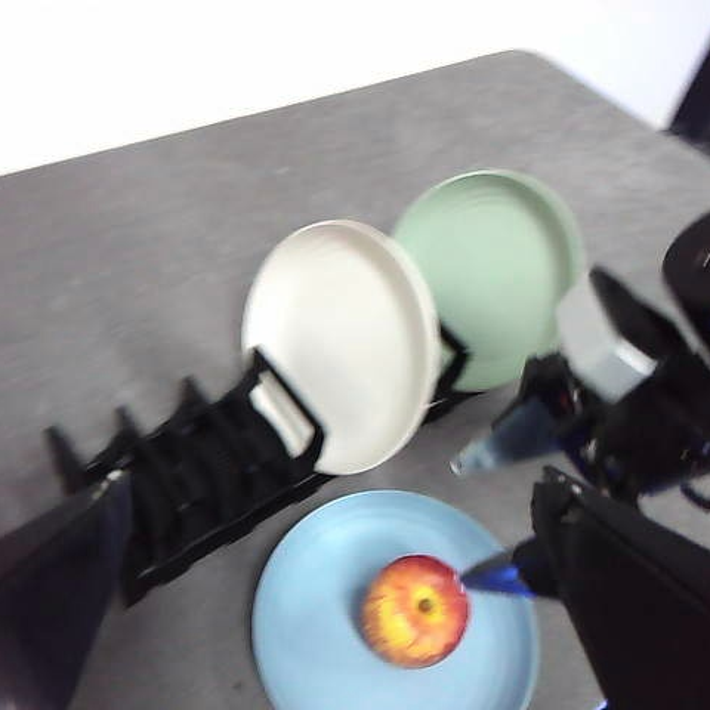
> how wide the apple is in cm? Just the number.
7.0
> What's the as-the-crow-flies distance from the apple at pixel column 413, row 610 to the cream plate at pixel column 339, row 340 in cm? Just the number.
22.2
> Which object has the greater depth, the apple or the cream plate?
cream plate
